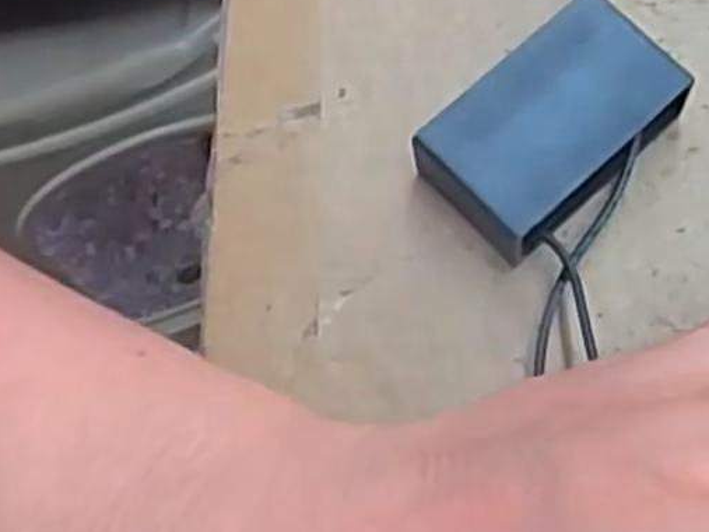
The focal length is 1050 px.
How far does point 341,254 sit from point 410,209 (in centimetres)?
1.6

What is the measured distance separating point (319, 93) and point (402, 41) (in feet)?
0.068

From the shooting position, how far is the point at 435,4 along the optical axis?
0.221m

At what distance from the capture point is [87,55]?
0.607 metres

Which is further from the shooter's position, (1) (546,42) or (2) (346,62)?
(2) (346,62)

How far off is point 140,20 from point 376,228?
43.7 centimetres

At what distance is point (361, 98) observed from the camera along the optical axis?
217 millimetres

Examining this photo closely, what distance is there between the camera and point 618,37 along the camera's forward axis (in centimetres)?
19.3

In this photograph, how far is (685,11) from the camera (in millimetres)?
214

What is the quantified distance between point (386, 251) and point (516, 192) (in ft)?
0.103

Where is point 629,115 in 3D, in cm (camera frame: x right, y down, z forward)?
(5.1, -2.8, 18.9)

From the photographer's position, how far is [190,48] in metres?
0.604

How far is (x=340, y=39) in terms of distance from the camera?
0.221m

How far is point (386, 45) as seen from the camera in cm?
21.9

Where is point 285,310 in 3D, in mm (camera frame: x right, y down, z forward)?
(-13, 8, 205)

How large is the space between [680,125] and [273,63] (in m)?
0.086

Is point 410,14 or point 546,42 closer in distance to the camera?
point 546,42

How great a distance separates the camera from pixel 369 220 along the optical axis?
20.9 centimetres

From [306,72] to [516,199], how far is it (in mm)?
58

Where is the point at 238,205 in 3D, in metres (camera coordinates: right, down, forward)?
(-0.023, -0.012, 0.213)
